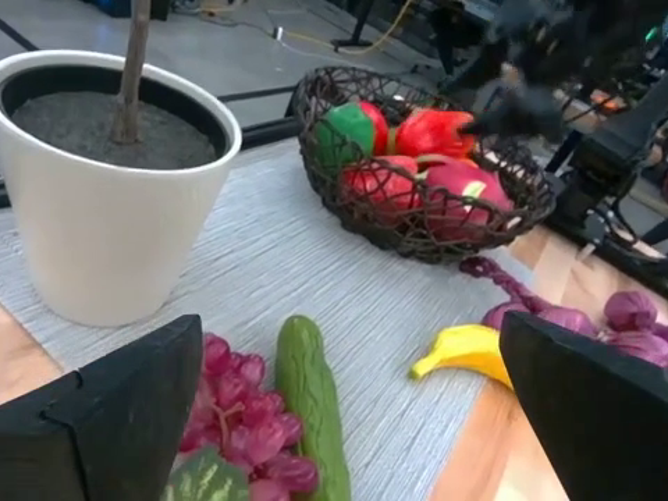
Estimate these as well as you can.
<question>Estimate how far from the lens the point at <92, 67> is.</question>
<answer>27.7 cm.</answer>
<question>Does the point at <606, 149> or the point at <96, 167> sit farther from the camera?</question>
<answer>The point at <606, 149>.</answer>
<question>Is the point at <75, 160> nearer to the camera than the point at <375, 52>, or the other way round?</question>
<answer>The point at <75, 160>.</answer>
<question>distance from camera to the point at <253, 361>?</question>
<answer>26.8 cm.</answer>
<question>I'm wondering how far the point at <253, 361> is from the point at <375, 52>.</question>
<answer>468.7 cm.</answer>
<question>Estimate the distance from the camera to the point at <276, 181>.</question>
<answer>51.6 cm.</answer>
